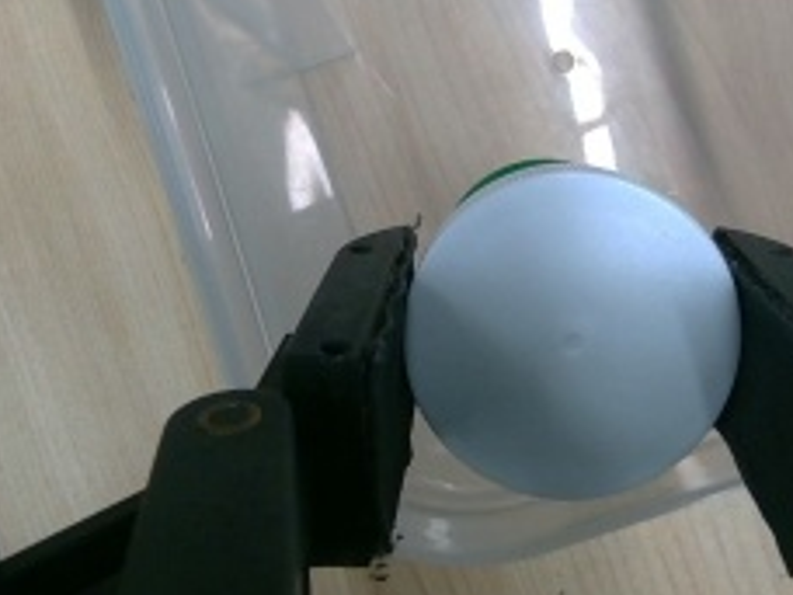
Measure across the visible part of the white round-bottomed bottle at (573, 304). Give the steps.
Actual size ≈ 3.9 cm
Edges: (573, 165), (573, 499)
Size in the image = 499 - 165 = 334 px
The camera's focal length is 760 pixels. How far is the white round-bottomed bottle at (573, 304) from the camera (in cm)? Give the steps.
Depth = focal length * actual size / size in the image = 760 * 3.9 / 334 = 8.9 cm
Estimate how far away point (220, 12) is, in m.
0.201
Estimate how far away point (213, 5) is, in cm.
20.1
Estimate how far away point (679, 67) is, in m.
0.206
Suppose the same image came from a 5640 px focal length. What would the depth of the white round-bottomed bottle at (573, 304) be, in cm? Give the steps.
Depth = focal length * actual size / size in the image = 5640 * 3.9 / 334 = 65.9 cm
